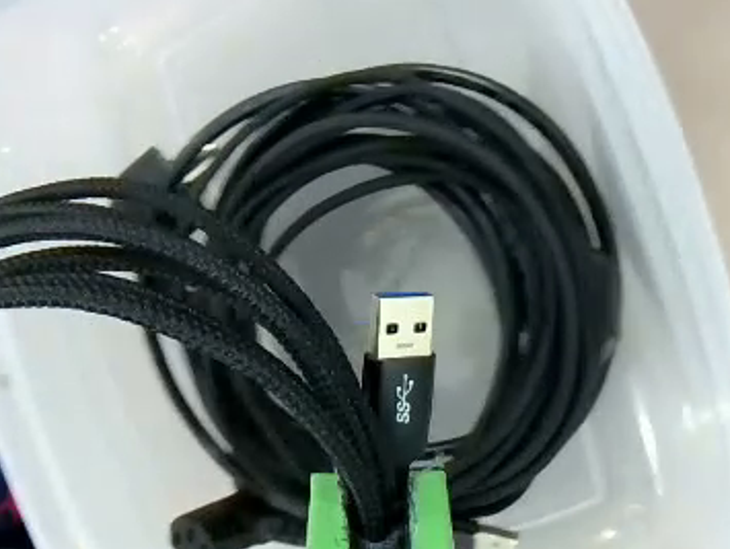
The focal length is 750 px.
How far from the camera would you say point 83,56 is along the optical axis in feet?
1.00

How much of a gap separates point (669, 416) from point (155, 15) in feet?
0.88

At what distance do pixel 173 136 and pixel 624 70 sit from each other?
19.8 centimetres

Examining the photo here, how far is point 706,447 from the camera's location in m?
0.27

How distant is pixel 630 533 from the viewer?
0.906 feet

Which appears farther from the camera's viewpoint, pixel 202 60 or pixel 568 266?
pixel 202 60

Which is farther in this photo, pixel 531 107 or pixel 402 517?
pixel 531 107

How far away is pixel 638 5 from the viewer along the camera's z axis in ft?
0.86

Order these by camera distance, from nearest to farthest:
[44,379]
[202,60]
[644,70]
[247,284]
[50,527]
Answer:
1. [247,284]
2. [644,70]
3. [50,527]
4. [44,379]
5. [202,60]

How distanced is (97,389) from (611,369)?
19.5 centimetres

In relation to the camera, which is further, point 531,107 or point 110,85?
point 110,85

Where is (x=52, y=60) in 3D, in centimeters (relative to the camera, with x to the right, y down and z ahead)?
(-13.4, -9.3, 29.4)

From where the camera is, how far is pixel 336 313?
298 millimetres

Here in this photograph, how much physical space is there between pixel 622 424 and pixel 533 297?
0.08 m

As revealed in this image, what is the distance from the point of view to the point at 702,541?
26.9cm

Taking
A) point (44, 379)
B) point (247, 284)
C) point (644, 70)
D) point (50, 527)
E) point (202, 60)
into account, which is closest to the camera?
point (247, 284)

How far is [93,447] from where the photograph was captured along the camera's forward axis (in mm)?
252

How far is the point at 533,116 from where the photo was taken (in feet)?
0.80

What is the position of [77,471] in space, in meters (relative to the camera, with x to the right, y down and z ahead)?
(-0.099, 0.066, 0.236)

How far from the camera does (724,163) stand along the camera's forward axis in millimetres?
259

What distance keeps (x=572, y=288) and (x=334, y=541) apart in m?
0.13

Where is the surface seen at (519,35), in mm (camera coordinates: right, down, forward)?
(57, -90, 266)

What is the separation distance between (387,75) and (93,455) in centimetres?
16.5
